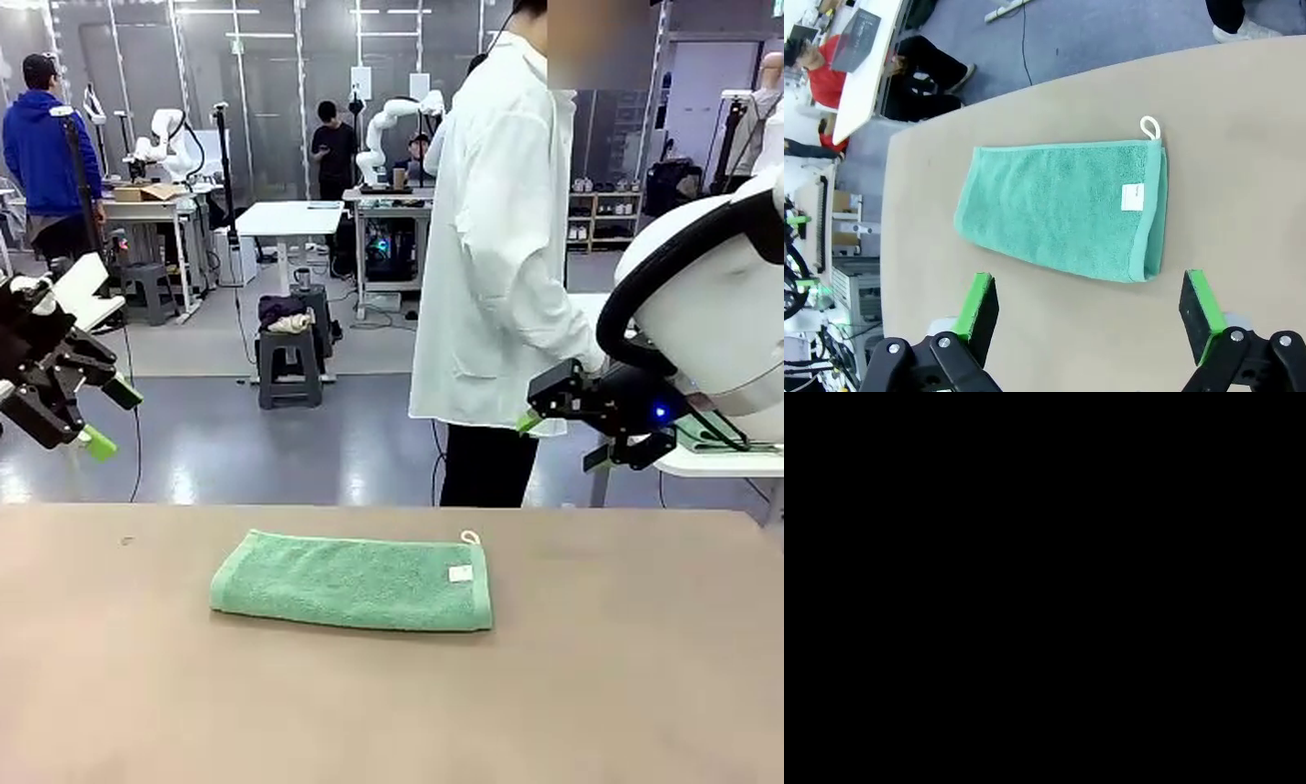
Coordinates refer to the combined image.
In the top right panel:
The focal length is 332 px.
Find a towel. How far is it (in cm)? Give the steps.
Pixel: (1068, 207)
Edge pixels: (1057, 270), (1064, 144)
Apparent size = sqrt((1064 - 1057)^2 + (270 - 144)^2) = 126 px
Real size ≈ 17.3 cm
Depth = focal length * real size / apparent size = 332 * 17.3 / 126 = 45.6 cm
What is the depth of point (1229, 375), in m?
0.073
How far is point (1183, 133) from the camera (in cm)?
36.9
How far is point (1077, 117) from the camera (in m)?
0.458
